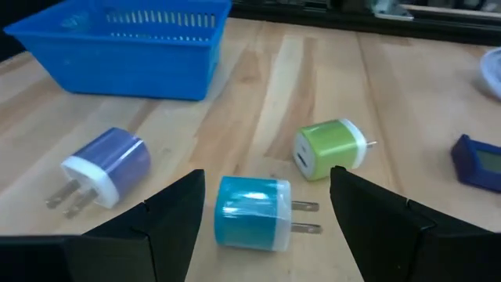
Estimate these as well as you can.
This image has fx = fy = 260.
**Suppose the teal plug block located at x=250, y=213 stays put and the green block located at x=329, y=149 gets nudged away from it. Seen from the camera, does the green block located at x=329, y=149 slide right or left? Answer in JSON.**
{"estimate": "right"}

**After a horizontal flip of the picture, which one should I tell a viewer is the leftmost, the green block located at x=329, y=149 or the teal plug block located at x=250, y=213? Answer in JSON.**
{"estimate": "the green block"}

